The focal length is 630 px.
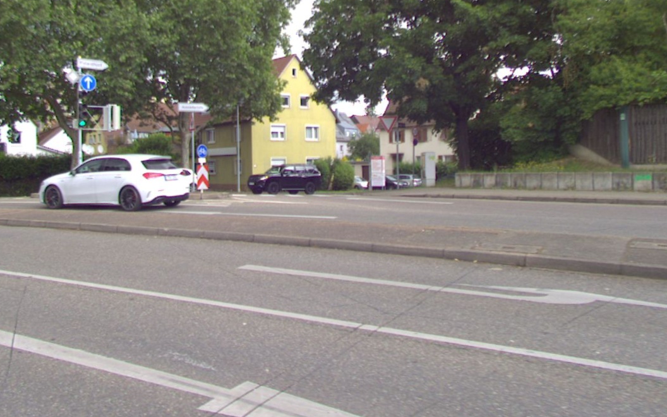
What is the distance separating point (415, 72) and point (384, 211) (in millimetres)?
8789

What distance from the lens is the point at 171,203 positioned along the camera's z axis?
48.0ft

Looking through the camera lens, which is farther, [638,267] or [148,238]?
[148,238]

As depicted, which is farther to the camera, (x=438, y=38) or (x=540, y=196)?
(x=438, y=38)

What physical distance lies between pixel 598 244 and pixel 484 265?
174 centimetres

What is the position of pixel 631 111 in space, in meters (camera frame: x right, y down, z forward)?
(8.53, -2.75, 18.85)

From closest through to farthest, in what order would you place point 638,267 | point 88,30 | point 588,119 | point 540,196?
point 638,267
point 540,196
point 588,119
point 88,30

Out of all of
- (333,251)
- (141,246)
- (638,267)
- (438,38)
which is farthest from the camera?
(438,38)

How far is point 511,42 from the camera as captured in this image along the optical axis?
69.5ft

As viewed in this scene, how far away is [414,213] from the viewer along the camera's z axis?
14.8 meters

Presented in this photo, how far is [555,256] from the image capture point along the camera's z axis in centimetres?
779

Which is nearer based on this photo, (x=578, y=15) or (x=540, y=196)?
(x=540, y=196)

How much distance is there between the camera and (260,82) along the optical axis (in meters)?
43.0

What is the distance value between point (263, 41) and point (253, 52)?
20.2 feet

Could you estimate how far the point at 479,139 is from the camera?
35.6 metres

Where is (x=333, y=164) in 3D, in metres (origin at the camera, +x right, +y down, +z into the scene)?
(-0.06, -3.85, 56.54)

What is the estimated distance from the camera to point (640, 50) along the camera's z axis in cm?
2004

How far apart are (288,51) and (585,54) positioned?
91.9 ft

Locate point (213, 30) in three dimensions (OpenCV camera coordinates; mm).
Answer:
(-6647, -9579, 33768)

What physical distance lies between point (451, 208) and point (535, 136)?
742 centimetres

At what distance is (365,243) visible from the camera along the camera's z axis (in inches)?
360

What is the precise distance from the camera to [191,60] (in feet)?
116

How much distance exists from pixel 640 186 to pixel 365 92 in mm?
11812
